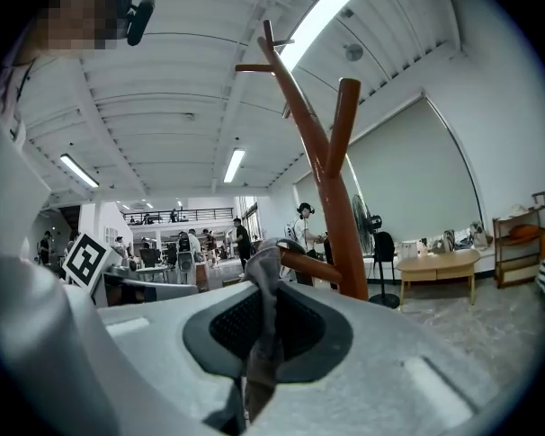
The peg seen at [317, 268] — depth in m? ~0.13 m.
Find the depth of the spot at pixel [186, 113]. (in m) ~1.42 m.
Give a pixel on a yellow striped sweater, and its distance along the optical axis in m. Not found.
